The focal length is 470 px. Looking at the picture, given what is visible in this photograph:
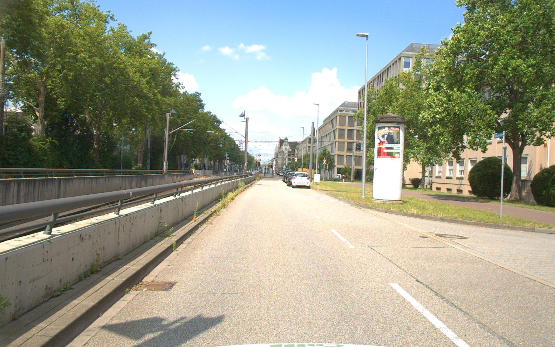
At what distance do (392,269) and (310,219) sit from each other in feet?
27.1

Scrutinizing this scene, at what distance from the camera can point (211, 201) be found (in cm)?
1940

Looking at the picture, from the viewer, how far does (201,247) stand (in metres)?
9.79

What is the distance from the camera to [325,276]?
724 centimetres

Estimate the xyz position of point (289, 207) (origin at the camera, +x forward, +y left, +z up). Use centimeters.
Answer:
(2084, -34, -158)

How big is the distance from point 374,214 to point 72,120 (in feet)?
138

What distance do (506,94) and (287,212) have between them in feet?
75.7

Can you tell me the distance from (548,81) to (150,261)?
3137 centimetres

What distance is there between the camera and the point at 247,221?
14828mm

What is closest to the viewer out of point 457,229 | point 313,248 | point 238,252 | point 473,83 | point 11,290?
point 11,290

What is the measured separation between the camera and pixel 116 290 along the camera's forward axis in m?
5.55

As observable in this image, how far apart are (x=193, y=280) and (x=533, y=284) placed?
503 cm

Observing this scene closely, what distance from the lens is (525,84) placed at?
27.4m

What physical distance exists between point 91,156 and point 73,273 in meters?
55.9

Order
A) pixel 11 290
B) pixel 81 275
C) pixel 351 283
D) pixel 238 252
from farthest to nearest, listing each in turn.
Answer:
pixel 238 252, pixel 351 283, pixel 81 275, pixel 11 290

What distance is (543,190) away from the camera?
32152 millimetres

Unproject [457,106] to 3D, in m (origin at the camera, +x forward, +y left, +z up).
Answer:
(28.66, -10.78, 3.73)

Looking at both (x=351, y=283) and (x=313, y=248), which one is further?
(x=313, y=248)

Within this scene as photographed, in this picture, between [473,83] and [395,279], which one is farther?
[473,83]

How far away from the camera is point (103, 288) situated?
557 cm

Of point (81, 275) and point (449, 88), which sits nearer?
point (81, 275)

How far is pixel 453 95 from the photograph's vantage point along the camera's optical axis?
29017 millimetres

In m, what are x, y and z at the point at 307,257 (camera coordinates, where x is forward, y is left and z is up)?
(8.77, -0.48, -1.56)
